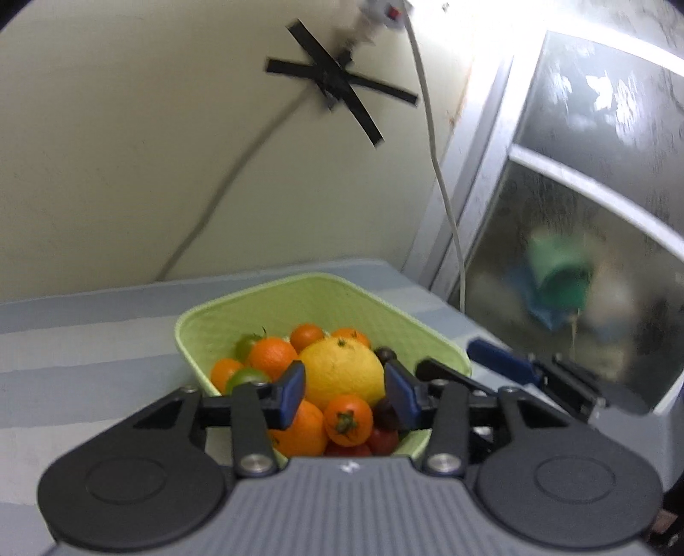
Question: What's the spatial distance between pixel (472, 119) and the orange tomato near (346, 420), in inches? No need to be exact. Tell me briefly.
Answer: 19 inches

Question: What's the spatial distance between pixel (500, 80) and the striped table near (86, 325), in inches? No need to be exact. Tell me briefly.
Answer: 26 inches

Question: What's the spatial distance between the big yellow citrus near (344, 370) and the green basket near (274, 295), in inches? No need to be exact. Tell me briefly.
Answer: 4 inches

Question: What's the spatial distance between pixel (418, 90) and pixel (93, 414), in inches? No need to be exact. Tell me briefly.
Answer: 20 inches

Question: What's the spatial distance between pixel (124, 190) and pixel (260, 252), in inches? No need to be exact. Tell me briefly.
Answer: 7 inches

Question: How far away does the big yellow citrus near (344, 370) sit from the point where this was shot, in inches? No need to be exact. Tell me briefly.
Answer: Approximately 7 inches.

